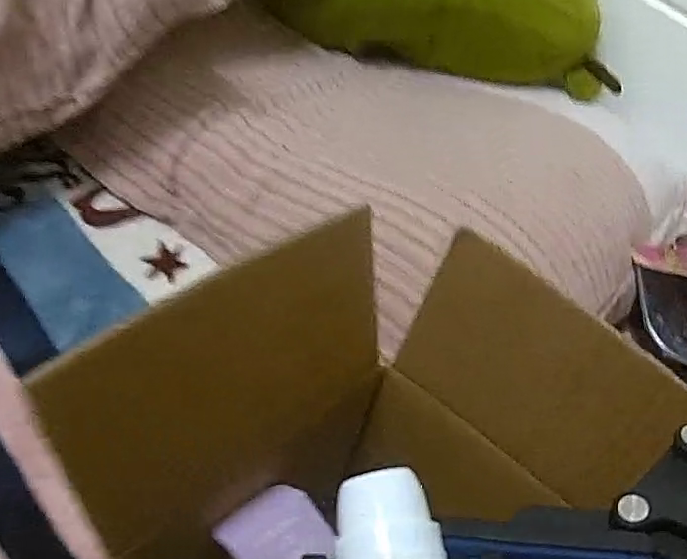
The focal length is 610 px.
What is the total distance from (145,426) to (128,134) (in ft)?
1.187

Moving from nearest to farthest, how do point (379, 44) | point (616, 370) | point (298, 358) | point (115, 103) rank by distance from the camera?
point (616, 370)
point (298, 358)
point (115, 103)
point (379, 44)

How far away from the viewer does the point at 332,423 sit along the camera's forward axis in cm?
23.8

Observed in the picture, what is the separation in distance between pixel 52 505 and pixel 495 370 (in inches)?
9.12

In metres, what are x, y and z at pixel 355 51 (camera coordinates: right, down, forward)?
(0.008, -0.231, 0.583)

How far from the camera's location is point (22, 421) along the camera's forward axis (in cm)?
30.9

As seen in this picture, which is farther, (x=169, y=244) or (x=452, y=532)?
(x=169, y=244)

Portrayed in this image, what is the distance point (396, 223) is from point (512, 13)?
10.70 inches

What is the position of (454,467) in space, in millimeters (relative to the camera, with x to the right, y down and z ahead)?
(45, 76, 238)

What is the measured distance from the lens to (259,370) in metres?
0.196

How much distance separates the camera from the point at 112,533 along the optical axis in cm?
16.1

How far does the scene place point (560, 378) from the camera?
19.9 cm

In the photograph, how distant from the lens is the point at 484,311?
0.689 feet

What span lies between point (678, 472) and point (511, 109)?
44.7 centimetres

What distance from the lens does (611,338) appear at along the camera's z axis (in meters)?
0.184

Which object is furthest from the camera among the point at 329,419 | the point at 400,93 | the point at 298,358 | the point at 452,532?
the point at 400,93

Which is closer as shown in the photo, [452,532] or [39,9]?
[452,532]

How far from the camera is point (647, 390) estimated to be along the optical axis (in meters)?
0.180

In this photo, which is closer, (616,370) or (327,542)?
(616,370)

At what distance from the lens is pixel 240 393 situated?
0.192m

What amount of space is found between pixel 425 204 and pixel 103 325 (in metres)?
0.219

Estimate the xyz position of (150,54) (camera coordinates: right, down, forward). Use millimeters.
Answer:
(-171, -206, 498)

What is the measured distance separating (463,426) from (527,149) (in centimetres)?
29.1
